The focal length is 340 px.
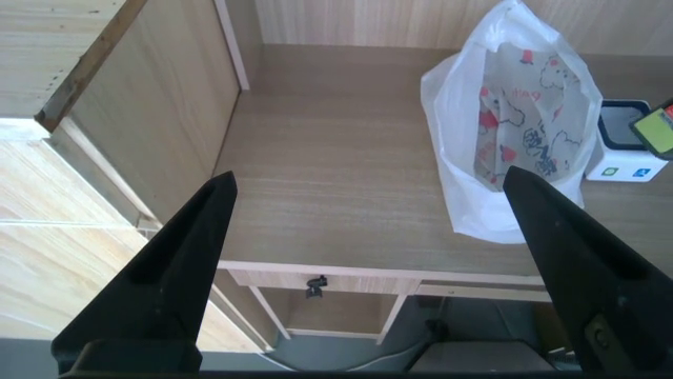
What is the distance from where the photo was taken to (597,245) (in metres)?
0.089

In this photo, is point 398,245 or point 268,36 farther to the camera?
point 268,36

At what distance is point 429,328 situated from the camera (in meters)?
1.040

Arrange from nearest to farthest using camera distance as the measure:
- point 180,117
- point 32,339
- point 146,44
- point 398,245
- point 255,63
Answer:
point 146,44 → point 180,117 → point 398,245 → point 255,63 → point 32,339

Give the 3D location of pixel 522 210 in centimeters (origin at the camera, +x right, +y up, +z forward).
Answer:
(6.4, -0.4, 11.8)

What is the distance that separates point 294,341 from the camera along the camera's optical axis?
1.030m

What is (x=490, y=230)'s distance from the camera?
1.375 ft

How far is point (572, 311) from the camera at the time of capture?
0.093m

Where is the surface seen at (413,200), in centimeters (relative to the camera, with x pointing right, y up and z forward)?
(11.1, -0.5, 48.7)

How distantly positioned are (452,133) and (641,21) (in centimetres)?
46.4

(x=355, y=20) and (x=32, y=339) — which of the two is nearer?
(x=355, y=20)

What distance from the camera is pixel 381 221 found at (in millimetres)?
468

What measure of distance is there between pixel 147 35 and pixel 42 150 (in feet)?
0.497

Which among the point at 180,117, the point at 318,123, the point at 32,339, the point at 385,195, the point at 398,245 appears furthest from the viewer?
the point at 32,339

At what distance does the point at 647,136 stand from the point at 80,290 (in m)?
0.799

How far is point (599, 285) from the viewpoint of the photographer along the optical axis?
8.2 cm

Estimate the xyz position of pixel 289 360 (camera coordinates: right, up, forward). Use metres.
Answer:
(-0.124, -0.466, 1.004)

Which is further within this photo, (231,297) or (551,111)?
(231,297)

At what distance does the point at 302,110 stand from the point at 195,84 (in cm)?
19.0

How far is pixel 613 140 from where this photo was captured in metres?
0.473

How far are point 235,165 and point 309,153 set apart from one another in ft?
0.367

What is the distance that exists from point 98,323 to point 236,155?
18.81 inches

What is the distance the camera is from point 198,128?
455 millimetres
